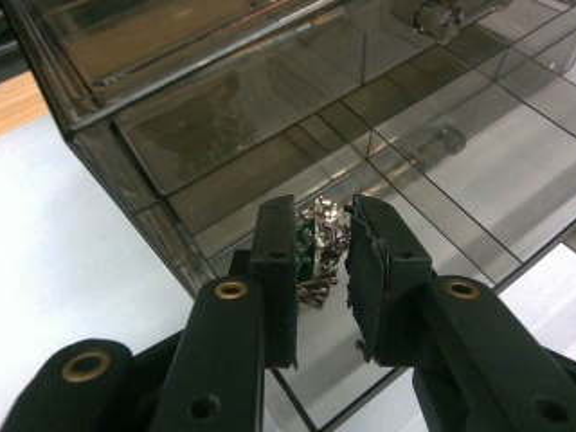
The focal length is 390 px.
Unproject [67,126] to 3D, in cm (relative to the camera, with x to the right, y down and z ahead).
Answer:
(-4.4, -1.8, 7.8)

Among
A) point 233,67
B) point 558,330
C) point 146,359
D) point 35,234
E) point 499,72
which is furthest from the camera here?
point 35,234

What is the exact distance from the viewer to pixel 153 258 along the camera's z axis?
18.2cm

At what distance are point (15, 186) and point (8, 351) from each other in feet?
0.319

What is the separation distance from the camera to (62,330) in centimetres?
16.7

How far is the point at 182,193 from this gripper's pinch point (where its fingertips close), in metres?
0.041

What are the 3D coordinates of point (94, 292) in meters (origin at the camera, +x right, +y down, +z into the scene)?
(-0.087, 0.035, 0.176)

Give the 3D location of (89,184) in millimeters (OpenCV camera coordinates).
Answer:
(-109, -17, 212)

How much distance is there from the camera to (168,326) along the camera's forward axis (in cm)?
16.3

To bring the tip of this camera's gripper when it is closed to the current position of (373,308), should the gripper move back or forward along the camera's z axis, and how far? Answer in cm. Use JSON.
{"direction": "back", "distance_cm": 3.0}

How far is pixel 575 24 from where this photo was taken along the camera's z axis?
0.182 metres

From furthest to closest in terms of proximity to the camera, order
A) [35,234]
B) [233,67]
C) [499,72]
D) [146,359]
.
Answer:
[35,234]
[499,72]
[233,67]
[146,359]

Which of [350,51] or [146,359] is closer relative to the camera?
[146,359]

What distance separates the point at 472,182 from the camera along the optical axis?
0.611 feet

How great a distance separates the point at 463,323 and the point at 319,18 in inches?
3.08

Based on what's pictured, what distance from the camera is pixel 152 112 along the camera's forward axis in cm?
8.7

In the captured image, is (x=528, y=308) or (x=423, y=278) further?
(x=528, y=308)

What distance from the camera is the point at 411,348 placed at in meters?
0.081

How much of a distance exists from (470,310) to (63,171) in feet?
0.733

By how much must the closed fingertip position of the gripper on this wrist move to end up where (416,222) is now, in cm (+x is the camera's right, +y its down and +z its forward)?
(4.9, -0.5, 6.4)

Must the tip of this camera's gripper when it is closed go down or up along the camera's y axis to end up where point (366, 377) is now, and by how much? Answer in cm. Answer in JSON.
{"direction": "down", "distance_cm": 5.2}

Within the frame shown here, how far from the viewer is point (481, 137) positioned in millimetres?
199

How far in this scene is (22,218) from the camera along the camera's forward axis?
0.668ft

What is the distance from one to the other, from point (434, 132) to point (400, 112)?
0.033 meters

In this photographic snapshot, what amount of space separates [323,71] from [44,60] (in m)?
0.071

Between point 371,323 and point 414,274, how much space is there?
16mm

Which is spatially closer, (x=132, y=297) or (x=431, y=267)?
(x=431, y=267)
